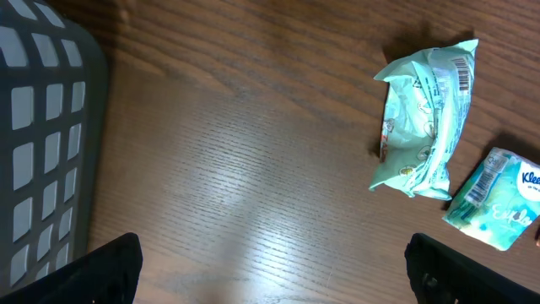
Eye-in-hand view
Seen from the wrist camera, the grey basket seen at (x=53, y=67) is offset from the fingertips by 13 cm left.
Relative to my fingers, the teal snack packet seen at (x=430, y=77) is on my right.
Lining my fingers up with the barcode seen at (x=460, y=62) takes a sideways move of 13 cm right.
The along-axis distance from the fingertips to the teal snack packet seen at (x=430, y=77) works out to 12 cm.
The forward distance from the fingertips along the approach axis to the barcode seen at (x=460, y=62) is 13 cm.
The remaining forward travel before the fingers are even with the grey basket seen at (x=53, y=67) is 9 cm.
